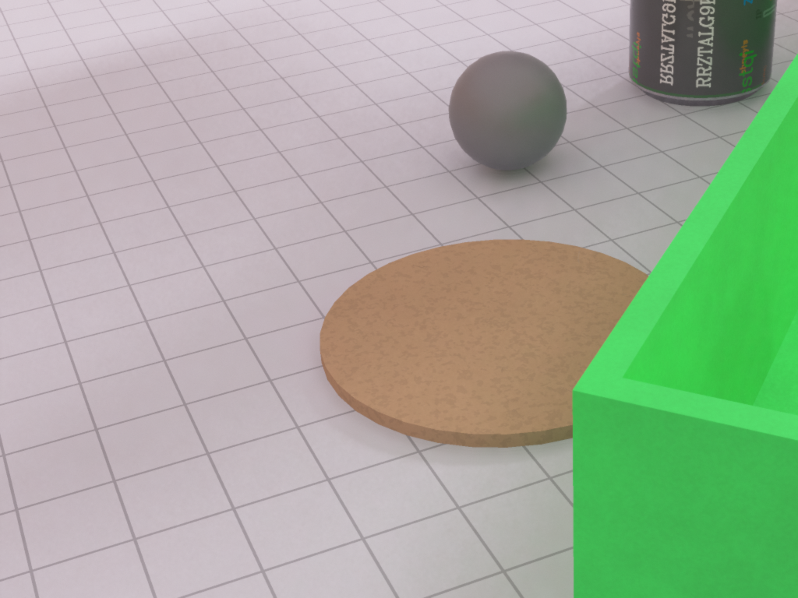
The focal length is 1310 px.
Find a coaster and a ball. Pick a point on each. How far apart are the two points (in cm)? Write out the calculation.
Coaster: pixel (475, 339), depth ≈ 35.1 cm
Ball: pixel (507, 110), depth ≈ 42.2 cm
Offset across the image ≈ 7.3 cm
Depth offset = 42.2 - 35.1 = 7.1 cm
Straight-line distance = √(offset across the image² + depth offset²) = √(7.3² + 7.1²) = 10.2 cm
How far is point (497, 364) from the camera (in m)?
0.340
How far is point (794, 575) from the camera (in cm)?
20.3
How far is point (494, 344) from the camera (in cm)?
34.8
